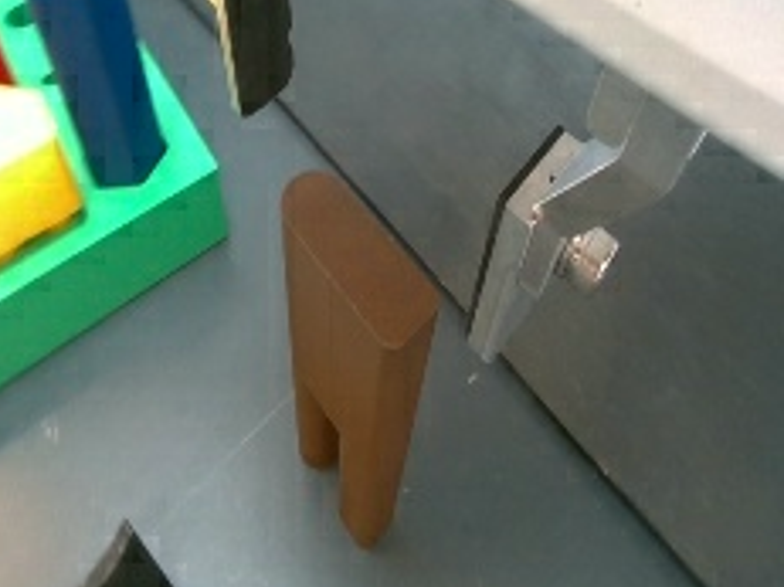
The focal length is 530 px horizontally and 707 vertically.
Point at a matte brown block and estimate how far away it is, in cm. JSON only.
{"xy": [364, 317], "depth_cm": 16.2}
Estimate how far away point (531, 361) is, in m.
0.314
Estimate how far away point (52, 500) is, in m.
0.287
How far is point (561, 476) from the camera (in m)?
0.298
